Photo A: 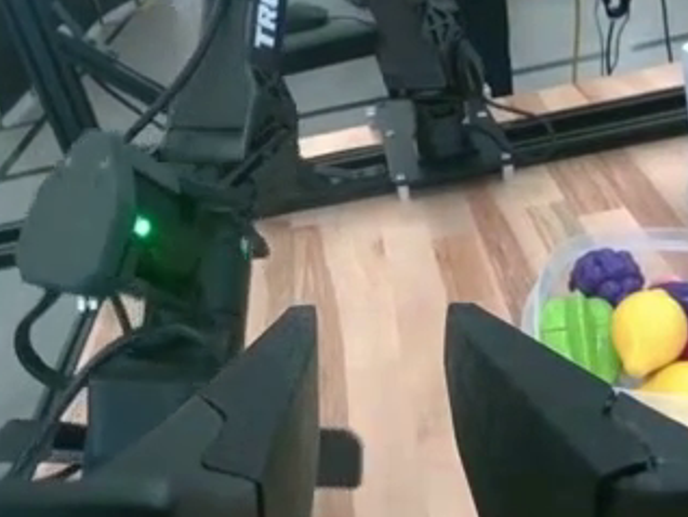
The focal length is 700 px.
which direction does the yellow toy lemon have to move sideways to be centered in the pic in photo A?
Left

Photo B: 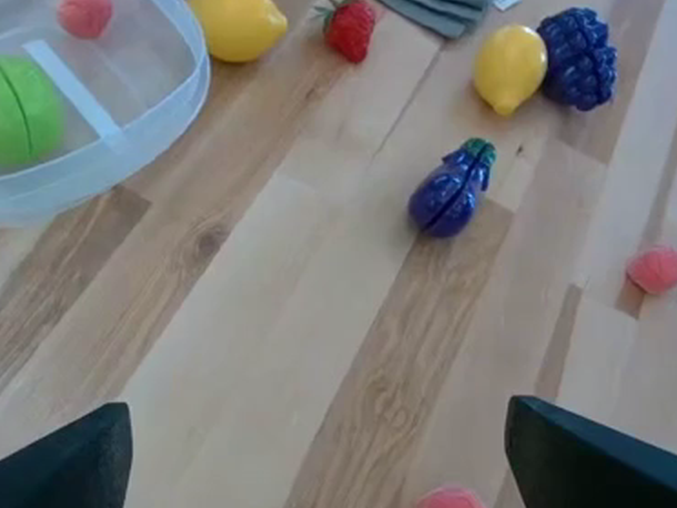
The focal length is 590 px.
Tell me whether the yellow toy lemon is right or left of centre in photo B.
Right

